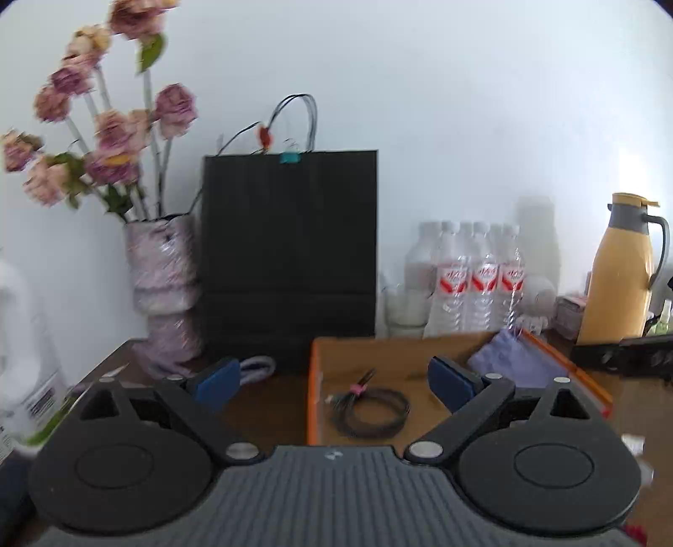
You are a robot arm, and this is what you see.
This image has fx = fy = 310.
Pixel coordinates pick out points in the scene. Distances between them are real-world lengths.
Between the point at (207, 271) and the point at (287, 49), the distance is 40.1cm.
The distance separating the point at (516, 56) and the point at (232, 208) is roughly 62.8cm.
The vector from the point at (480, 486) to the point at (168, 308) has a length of 47.9cm.
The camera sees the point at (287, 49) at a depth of 43.3cm.
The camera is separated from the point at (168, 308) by 43.2cm.
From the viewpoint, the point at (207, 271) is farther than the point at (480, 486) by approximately 37.4cm.
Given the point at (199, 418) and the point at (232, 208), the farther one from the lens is the point at (232, 208).
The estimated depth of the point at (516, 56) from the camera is 43.8cm.
